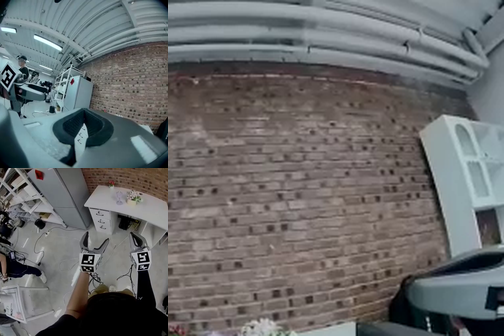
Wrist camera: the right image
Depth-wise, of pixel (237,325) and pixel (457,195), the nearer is pixel (237,325).
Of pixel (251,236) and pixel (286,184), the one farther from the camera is pixel (286,184).
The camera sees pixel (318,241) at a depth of 1.3 m.
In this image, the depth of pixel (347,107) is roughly 1.9 m.
